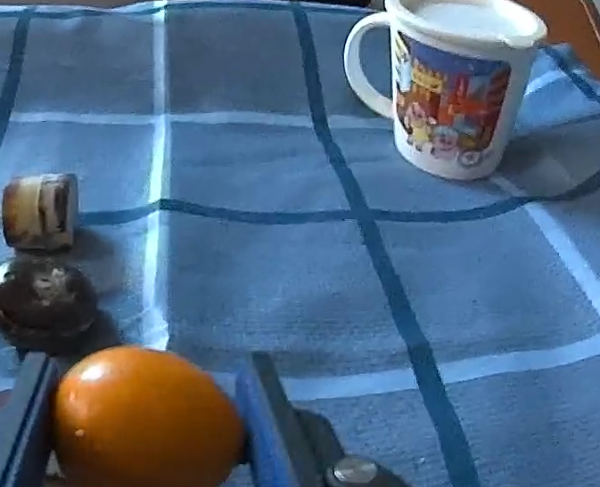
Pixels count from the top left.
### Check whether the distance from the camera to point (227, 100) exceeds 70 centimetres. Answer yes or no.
no

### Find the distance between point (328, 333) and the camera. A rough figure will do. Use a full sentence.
Point (328, 333) has a depth from the camera of 21 centimetres.

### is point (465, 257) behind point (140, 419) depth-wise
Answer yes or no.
yes

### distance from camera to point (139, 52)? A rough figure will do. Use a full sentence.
The range from the camera to point (139, 52) is 35 centimetres.

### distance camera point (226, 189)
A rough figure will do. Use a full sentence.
Looking through the camera, point (226, 189) is about 28 centimetres away.

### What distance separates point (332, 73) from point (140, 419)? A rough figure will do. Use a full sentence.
Measured point to point, point (332, 73) and point (140, 419) are 32 centimetres apart.

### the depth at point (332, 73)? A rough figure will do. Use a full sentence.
Point (332, 73) lies at roughly 37 centimetres from the camera.

